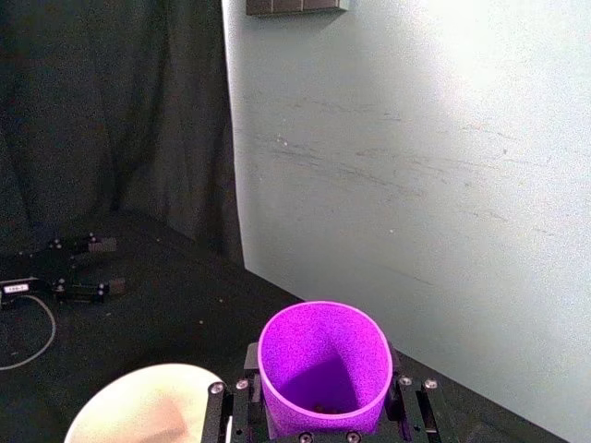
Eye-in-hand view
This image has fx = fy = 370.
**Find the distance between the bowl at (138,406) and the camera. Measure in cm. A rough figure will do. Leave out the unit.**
35

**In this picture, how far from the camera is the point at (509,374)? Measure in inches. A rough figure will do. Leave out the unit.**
28

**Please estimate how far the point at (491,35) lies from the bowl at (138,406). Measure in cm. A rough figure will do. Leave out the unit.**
71

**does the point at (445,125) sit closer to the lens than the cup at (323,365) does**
No.

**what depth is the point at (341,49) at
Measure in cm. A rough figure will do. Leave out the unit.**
76

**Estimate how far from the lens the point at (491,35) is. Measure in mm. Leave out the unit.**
581

